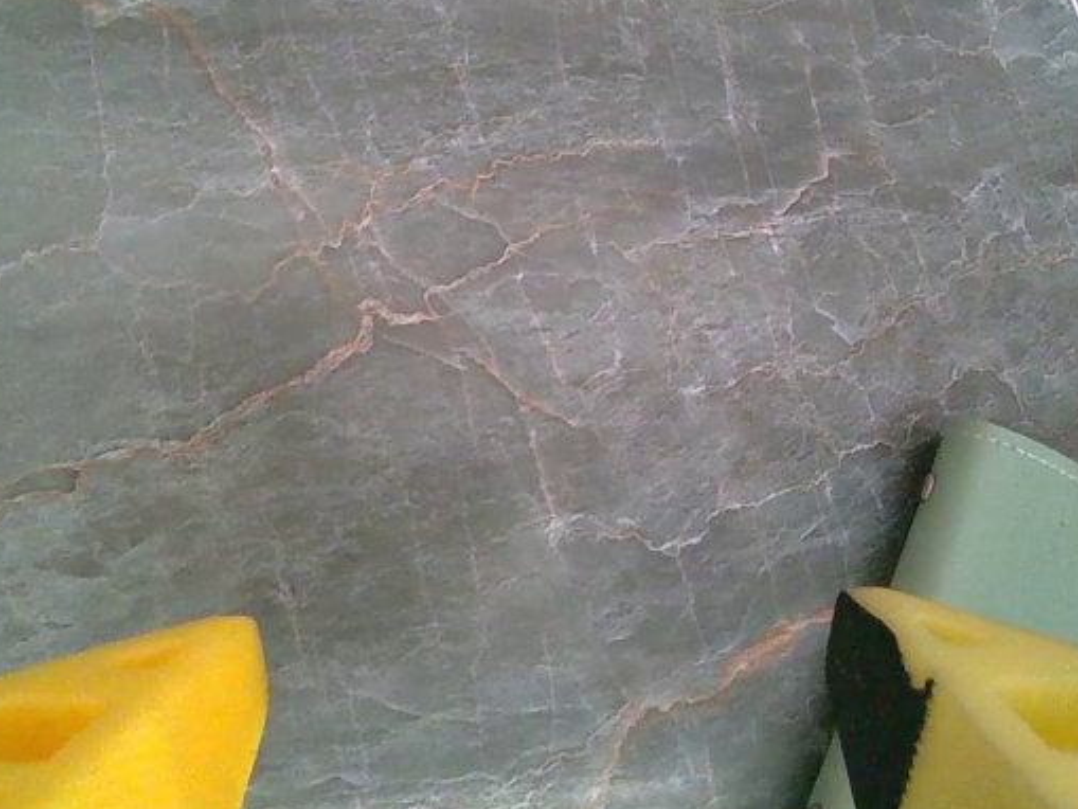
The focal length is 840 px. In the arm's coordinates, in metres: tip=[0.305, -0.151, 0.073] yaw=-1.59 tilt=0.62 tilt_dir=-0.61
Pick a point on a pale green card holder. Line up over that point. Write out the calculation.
Pale green card holder: at (1021, 541)
Going straight down, the gripper lands at: (421, 535)
Error right in the picture ≈ 0.121 m
Error up in the picture ≈ -0.007 m
Picture right, in the arm's axes = (cos(yaw), sin(yaw)) = (cos(-1.59), sin(-1.59)) = (-0.019, -1.000)
Picture up, in the arm's axes = (-sin(yaw), cos(yaw)) = (1.000, -0.019)
Move = error right × picture right + error up × picture up = 0.121 × (-0.019, -1.000) + (-0.007) × (1.000, -0.019) = (-0.009, -0.121) m
Goal = tip + move = (0.305, -0.151) + (-0.009, -0.121) = (0.296, -0.272) m
Distance to move = √((-0.009)² + (-0.121)²) = 0.121 m
Lined up already (within 0.02 m)? 0.121 ≥ 0.02, so no
